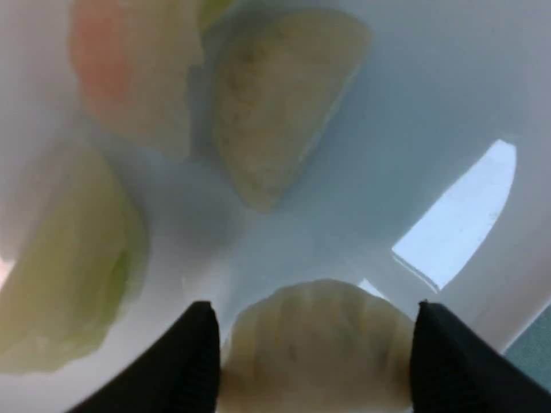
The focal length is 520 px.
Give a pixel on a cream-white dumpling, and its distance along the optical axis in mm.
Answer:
(316, 350), 105 mm

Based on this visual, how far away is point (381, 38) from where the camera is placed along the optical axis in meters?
0.15

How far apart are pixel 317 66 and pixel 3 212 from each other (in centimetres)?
8.6

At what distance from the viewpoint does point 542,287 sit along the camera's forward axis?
0.603ft

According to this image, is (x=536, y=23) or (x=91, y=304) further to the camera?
(x=536, y=23)

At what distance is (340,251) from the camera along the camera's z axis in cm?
15.9

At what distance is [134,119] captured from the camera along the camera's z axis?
0.13 metres

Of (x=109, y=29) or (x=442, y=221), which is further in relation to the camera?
(x=442, y=221)

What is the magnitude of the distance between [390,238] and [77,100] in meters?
0.10

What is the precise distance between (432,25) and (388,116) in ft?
0.10

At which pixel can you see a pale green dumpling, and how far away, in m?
(68,257), 0.134 m

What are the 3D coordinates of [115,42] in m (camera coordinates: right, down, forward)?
(-0.039, -0.040, 0.129)

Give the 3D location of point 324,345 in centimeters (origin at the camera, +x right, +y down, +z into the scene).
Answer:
(1.0, 2.9, 10.6)

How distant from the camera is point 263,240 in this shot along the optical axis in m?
0.15

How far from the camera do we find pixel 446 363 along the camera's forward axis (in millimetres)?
91

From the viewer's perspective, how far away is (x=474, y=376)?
81mm

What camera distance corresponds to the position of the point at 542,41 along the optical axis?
162 mm
